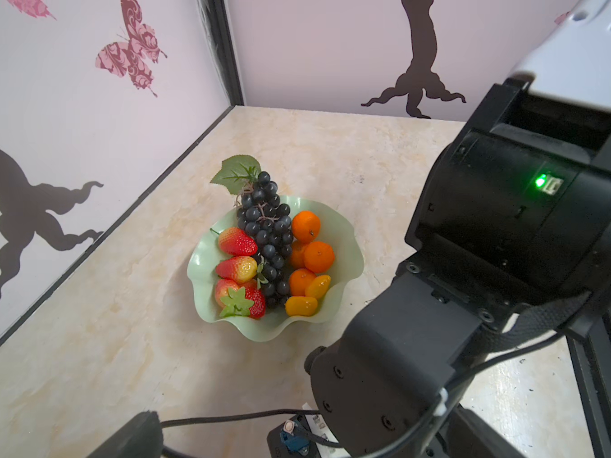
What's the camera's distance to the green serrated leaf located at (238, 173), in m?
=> ~0.451 meters
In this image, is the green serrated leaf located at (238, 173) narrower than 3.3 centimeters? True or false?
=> false
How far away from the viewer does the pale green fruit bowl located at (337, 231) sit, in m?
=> ~0.431 meters
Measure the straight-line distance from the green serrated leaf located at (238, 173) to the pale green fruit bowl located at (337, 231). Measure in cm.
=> ~16.9 centimeters
